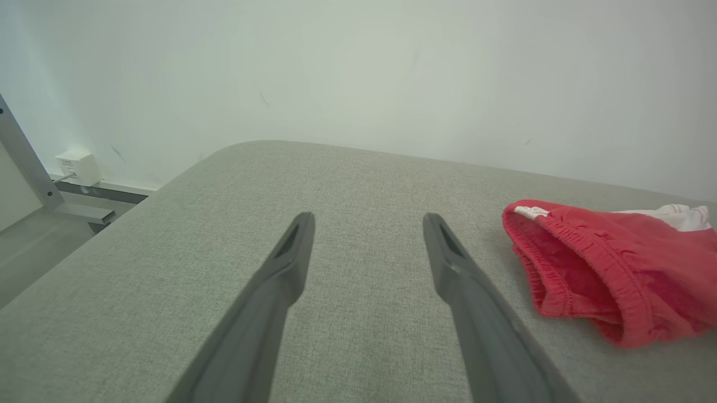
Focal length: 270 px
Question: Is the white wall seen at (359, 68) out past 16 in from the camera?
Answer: Yes.

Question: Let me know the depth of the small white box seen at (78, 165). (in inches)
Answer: 29.1 in.

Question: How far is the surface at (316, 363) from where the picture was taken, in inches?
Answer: Roughly 6.7 in from the viewpoint.

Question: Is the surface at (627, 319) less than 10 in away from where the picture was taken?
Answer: Yes.

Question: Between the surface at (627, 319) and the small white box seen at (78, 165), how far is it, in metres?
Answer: Around 1.159 m, point to point.

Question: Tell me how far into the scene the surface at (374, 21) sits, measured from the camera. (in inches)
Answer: Close to 19.5 in.

